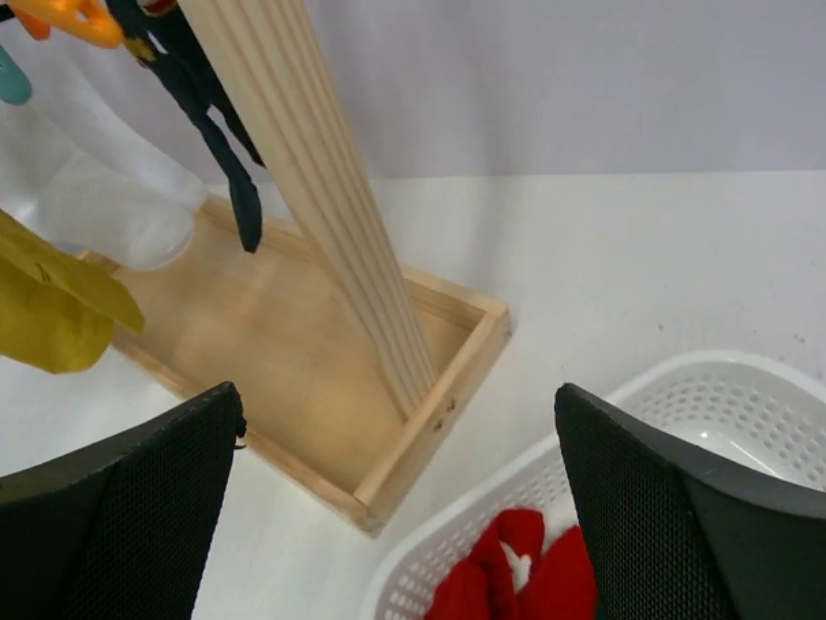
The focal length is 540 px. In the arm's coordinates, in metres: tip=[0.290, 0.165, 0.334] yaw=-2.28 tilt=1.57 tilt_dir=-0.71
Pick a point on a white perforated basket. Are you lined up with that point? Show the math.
White perforated basket: at (725, 403)
Going straight down, the gripper lands at: (509, 602)
Error right in the picture ~ 0.179 m
Error up in the picture ~ 0.130 m
Picture right, in the arm's axes = (cos(yaw), sin(yaw)) = (cos(-2.28), sin(-2.28)) = (-0.651, -0.759)
Picture up, in the arm's axes = (-sin(yaw), cos(yaw)) = (0.759, -0.651)
Move = error right * picture right + error up * picture up = 0.179 * (-0.651, -0.759) + 0.130 * (0.759, -0.651) = (-0.018, -0.220) m
New position = tip + move = (0.290, 0.165) + (-0.018, -0.220) = (0.272, -0.055) m
Length of the move = sqrt((-0.018)**2 + (-0.220)**2) = 0.221 m
Lined up (within 0.02 m)? 0.221 >= 0.02, so no
